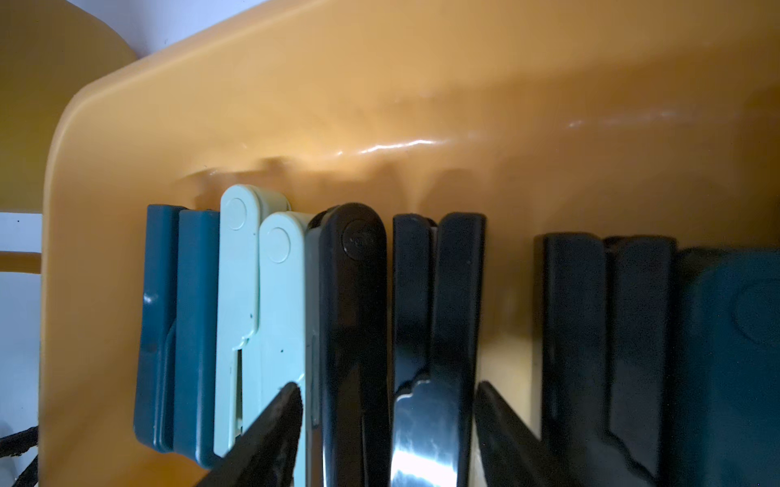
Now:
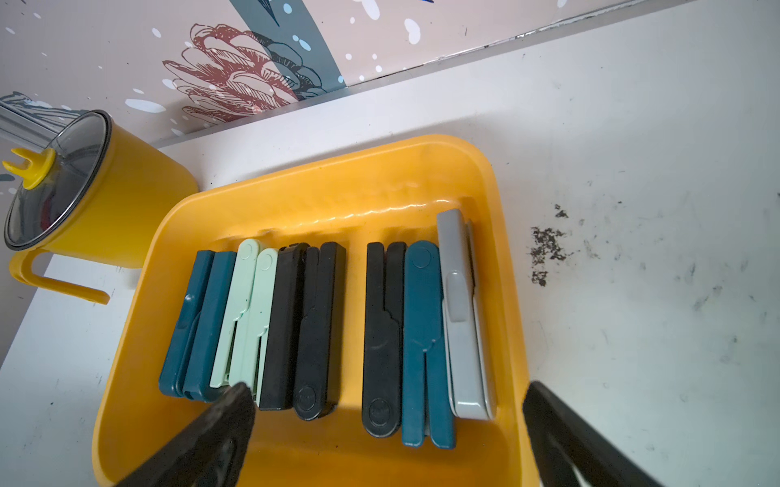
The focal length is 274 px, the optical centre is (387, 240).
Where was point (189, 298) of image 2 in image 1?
[151, 300]
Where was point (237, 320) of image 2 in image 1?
[240, 349]
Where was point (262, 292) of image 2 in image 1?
[280, 310]
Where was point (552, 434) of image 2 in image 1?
on the gripper
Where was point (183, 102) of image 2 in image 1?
out of view
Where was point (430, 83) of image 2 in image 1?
out of view
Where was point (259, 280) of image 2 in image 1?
[270, 281]
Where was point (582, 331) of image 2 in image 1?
out of view
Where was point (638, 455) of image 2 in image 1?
out of view
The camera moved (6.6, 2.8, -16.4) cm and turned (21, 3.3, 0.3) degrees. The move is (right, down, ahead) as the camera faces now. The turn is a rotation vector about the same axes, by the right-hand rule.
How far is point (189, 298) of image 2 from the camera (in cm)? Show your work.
Match in image 1: (151, 300)
Lens distortion: small
Without the rotation = (151, 300) rotated by (-21, -3.3, -0.3) degrees = (76, 430)
Parallax in y = 430 - 298 = 132 px
Pixels from centre = 430 - 240 = 190 px
Depth = (focal length * move down - pixels from centre * move ahead) / parallax = (274 * 2.8 - 190 * (-16.4)) / 132 = (767.2 - (-3116)) / 132 = 3883.2 / 132 = 29.4 cm
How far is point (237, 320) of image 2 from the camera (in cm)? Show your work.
Match in image 1: (240, 349)
Lens distortion: small
Without the rotation = (240, 349) rotated by (-21, -3.3, -0.3) degrees = (176, 502)
Parallax in y = 502 - 320 = 182 px
Pixels from centre = 502 - 240 = 262 px
Depth = (focal length * move down - pixels from centre * move ahead) / parallax = (274 * 2.8 - 262 * (-16.4)) / 182 = (767.2 - (-4296.8)) / 182 = 5064 / 182 = 27.8 cm
